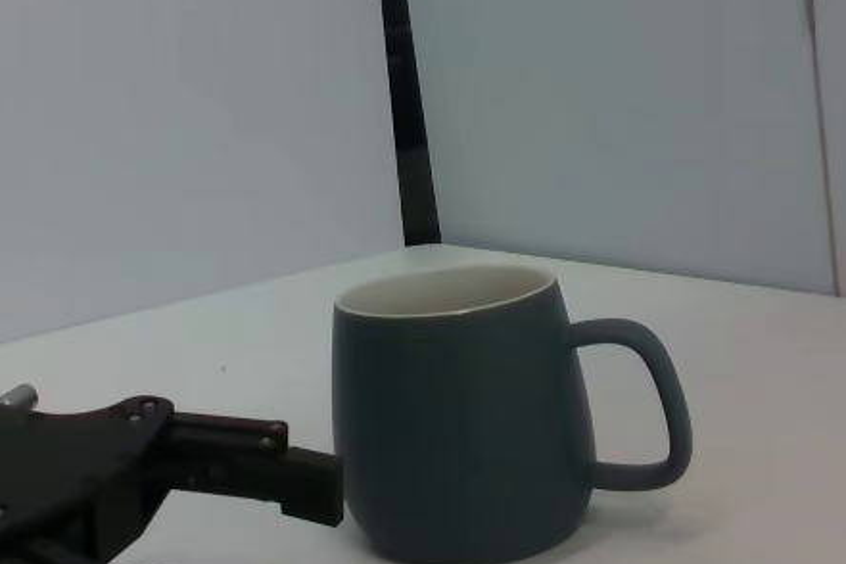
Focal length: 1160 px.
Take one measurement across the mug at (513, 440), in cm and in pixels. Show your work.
Physical size: about 11.3 cm
Edge pixels: (488, 265), (530, 555)
Apparent size = sqrt((530 - 488)^2 + (555 - 265)^2) = 293 px
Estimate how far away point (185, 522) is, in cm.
47.5
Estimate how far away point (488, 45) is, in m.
0.933
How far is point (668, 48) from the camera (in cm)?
77.1
